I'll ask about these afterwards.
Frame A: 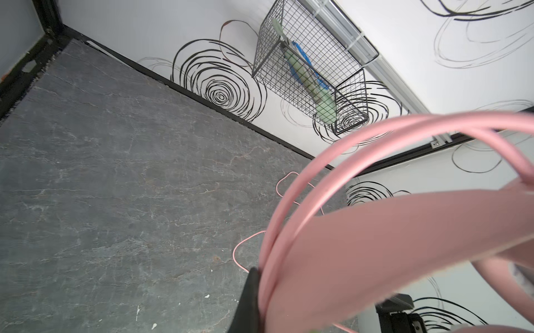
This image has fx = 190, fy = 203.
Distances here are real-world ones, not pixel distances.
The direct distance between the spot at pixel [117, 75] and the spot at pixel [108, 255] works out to 43cm.
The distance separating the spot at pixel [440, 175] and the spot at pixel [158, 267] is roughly 98cm.
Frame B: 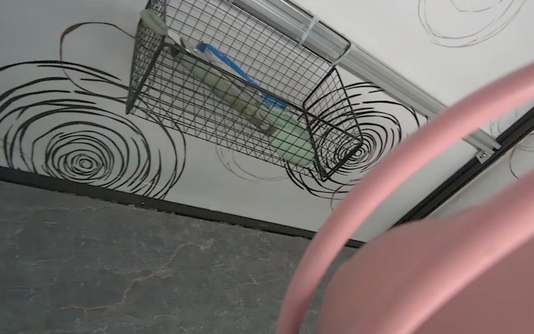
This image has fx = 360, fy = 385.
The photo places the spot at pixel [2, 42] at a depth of 51cm.
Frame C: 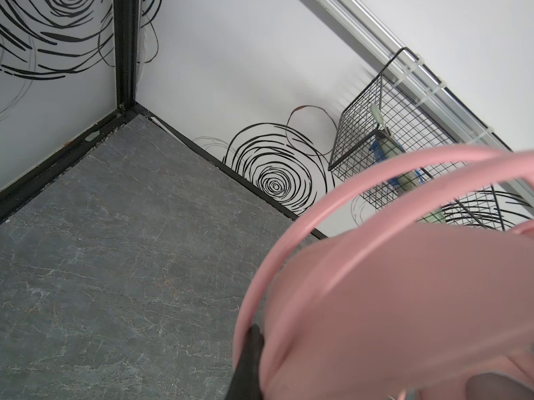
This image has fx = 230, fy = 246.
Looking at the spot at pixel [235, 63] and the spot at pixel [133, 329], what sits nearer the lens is the spot at pixel [133, 329].
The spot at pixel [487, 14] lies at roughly 31cm from the camera.
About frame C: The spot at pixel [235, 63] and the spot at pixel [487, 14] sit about 39cm from each other.
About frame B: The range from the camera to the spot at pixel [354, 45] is 52cm.
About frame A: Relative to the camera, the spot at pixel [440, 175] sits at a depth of 71cm.
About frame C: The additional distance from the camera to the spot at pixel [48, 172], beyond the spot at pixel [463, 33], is 12cm.
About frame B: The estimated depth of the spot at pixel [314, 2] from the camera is 50cm.
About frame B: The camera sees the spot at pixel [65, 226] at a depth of 60cm.
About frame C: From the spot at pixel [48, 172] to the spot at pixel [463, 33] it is 72cm.
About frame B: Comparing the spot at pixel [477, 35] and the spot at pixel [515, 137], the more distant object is the spot at pixel [515, 137].
